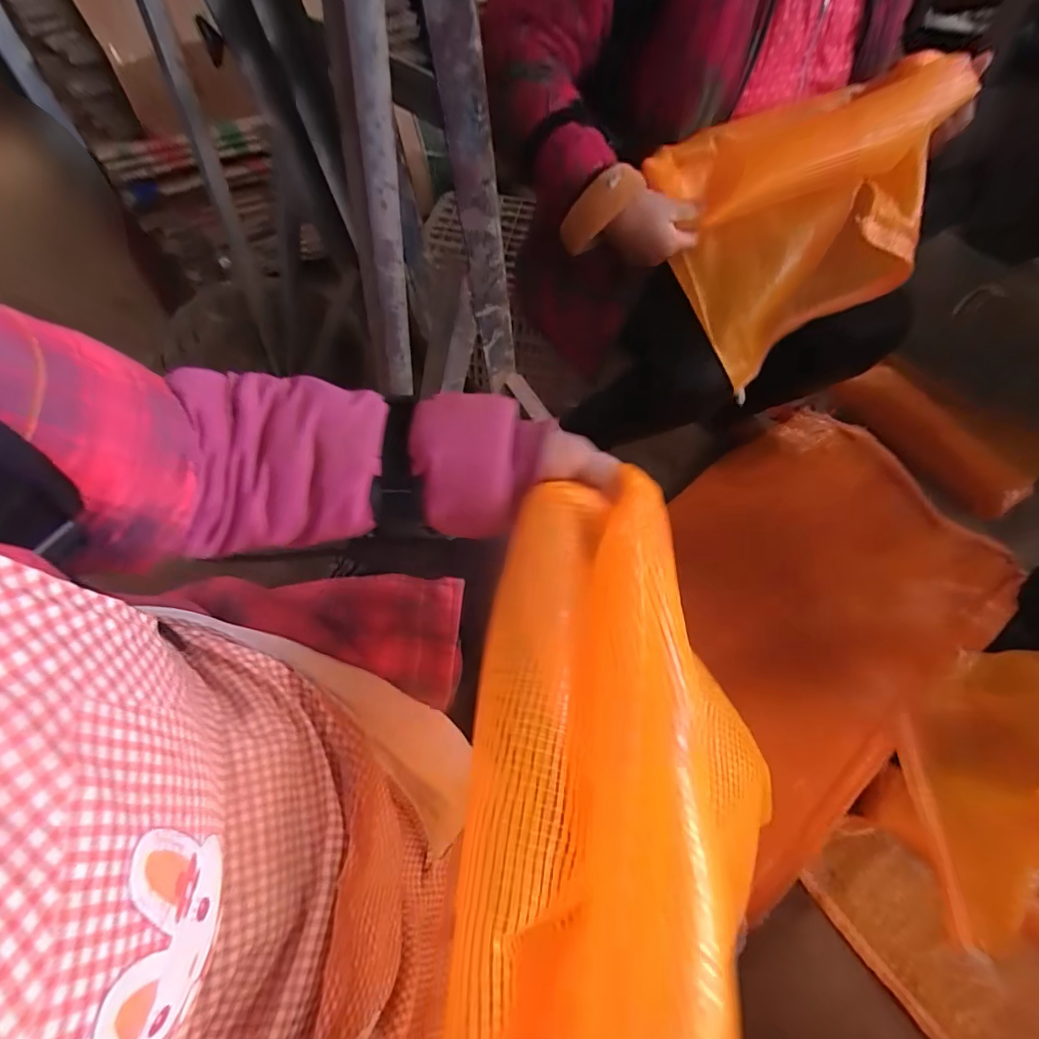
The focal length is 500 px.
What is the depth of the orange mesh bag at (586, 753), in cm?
22.6
